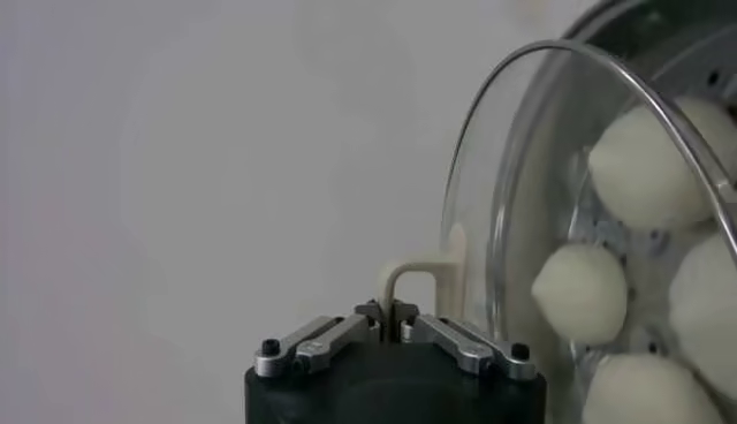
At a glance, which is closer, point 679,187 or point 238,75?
point 679,187

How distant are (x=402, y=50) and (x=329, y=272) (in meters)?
0.286

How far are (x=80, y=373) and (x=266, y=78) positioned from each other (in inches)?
16.99

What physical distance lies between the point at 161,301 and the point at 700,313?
20.08 inches

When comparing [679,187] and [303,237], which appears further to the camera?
[303,237]

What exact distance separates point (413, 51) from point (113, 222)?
1.399 feet

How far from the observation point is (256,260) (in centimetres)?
47.2

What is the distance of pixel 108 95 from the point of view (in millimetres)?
460

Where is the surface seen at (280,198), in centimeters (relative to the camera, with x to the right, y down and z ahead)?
(-11.2, -1.9, 47.2)

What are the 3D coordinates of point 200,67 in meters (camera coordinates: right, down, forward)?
(-0.208, -0.179, 0.461)

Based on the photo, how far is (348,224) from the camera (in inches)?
18.70

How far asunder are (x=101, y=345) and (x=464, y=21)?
1.966ft

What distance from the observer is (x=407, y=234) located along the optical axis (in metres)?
0.474

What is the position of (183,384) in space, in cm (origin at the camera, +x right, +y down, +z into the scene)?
(-23.2, 21.1, 46.6)

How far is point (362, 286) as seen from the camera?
1.554ft

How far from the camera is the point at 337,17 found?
459 millimetres

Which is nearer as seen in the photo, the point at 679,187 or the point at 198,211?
the point at 679,187

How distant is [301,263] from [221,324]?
124 mm

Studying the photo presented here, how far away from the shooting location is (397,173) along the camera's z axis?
1.556 ft

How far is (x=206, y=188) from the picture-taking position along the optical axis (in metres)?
0.467

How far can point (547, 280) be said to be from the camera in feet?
0.863
